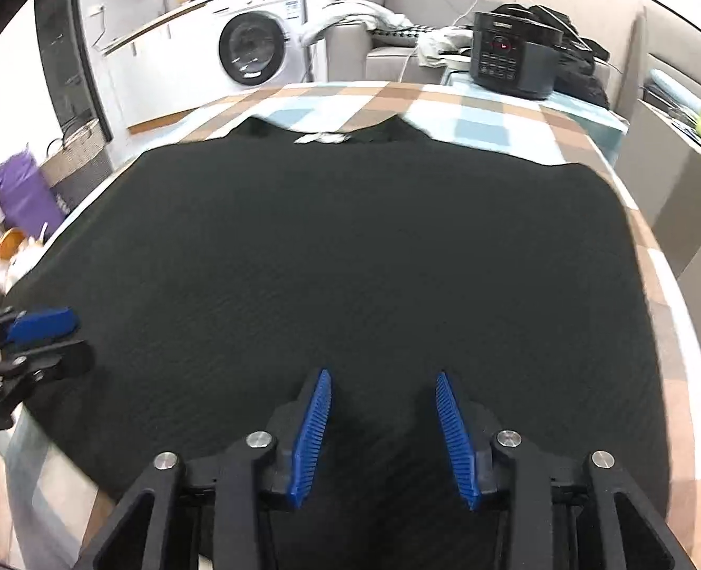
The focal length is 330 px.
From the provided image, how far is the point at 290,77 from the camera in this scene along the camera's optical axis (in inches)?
63.77

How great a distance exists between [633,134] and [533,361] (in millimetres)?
925

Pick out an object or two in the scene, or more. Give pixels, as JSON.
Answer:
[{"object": "purple bag", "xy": [26, 189]}]

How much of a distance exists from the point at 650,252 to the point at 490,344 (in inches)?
8.52

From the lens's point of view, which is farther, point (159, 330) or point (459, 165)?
point (459, 165)

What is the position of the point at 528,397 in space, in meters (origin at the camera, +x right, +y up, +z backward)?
(0.077, -0.049, -0.119)

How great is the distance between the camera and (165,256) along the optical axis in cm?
21.5

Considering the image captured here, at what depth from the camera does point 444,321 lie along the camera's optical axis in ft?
0.50

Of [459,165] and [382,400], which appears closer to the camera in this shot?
[382,400]

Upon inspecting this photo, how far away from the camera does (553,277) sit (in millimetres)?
161

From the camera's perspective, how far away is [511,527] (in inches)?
1.70

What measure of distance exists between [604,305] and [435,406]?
11.7cm

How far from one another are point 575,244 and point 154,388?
0.881 ft

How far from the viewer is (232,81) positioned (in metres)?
1.69

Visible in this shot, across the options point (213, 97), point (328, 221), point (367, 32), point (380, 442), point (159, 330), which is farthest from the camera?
point (213, 97)

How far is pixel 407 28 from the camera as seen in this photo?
1.29 meters

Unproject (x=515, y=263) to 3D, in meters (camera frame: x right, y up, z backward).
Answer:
(0.096, 0.013, -0.171)

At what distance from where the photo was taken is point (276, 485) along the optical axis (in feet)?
0.20
